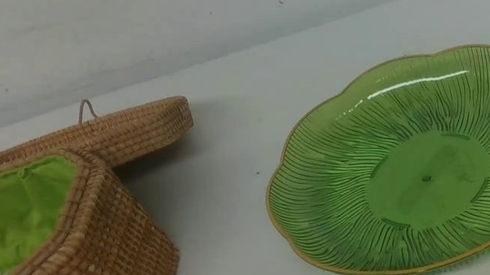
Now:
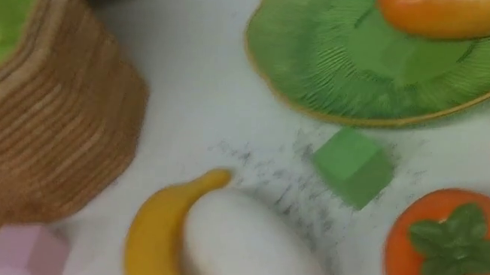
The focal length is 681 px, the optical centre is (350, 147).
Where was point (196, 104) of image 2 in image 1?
[224, 265]
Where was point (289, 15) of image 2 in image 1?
[307, 172]
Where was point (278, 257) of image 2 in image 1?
out of view
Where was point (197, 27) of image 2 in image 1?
[223, 189]
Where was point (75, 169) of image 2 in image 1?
out of view
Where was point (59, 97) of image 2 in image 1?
[93, 274]
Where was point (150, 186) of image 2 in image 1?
out of view
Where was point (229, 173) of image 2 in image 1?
out of view
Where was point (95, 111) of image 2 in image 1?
out of view
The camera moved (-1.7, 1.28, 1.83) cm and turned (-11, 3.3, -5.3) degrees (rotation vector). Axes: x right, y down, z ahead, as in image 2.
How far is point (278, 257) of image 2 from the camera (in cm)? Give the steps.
In image 1: out of view, so can't triangulate
Depth by eye ~ 38.0 cm
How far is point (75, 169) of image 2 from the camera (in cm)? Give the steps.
In image 1: out of view, so can't triangulate
Depth by eye ~ 48.9 cm
